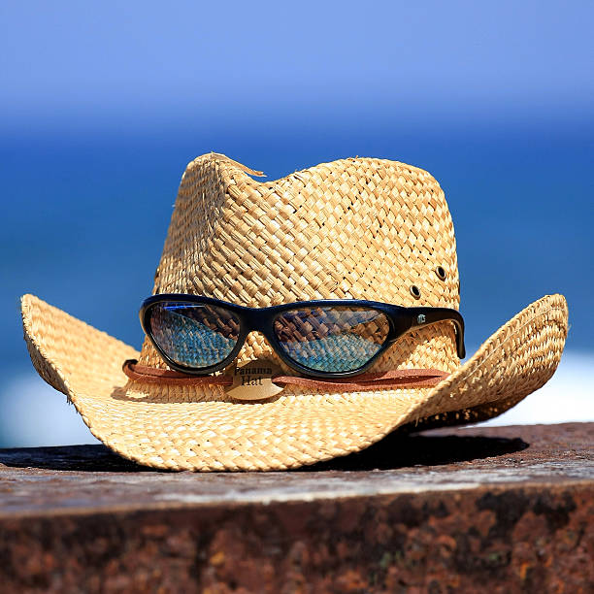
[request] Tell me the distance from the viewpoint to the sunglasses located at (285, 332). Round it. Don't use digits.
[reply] Sixty-one centimetres
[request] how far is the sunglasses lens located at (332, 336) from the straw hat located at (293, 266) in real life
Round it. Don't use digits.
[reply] Five centimetres
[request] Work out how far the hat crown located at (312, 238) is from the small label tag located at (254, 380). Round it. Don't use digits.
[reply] Nine centimetres
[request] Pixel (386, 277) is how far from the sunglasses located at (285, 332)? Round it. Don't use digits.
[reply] Seven centimetres
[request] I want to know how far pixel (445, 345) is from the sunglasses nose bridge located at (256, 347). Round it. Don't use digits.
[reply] Eleven centimetres
